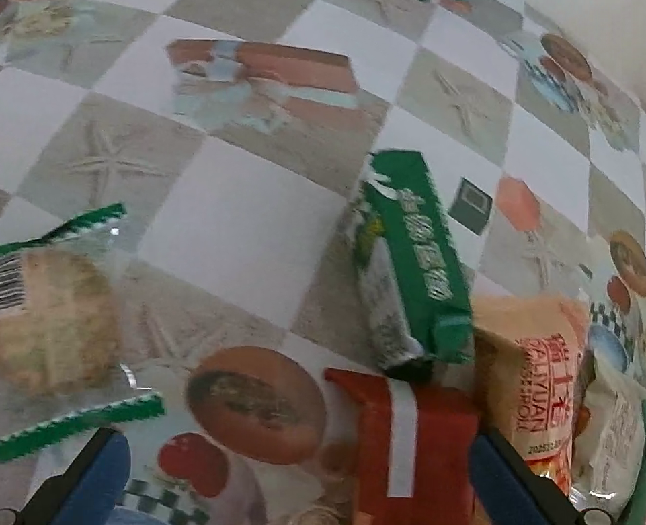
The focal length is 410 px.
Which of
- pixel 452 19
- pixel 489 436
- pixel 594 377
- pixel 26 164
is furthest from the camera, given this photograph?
pixel 452 19

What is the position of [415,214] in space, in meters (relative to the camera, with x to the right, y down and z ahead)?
(0.030, -0.016, 0.131)

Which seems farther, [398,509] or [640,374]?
[640,374]

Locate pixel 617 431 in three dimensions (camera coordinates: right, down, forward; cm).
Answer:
(15.0, 7.7, 15.5)

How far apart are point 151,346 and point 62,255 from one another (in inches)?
1.81

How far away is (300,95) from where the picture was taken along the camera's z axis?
0.184 m

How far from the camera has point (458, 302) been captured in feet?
0.398

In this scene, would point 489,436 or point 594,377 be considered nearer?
point 489,436

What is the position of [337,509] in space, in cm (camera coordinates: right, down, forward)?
(0.6, 9.1, 13.4)

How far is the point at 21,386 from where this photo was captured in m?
0.103

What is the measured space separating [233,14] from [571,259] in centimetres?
22.4

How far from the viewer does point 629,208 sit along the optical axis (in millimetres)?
229

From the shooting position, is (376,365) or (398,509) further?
(376,365)

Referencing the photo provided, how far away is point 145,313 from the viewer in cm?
14.0

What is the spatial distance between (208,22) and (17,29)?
0.389 feet

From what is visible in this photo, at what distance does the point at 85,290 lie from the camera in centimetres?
11.7

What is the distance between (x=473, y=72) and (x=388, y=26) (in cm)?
5.7

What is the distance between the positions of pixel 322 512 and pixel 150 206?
135 mm

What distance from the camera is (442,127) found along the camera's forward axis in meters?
0.199

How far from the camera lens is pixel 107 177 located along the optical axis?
151mm

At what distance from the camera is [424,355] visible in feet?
0.387

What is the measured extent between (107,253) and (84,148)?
52 mm

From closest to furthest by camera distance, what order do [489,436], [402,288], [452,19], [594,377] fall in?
[489,436] → [402,288] → [594,377] → [452,19]
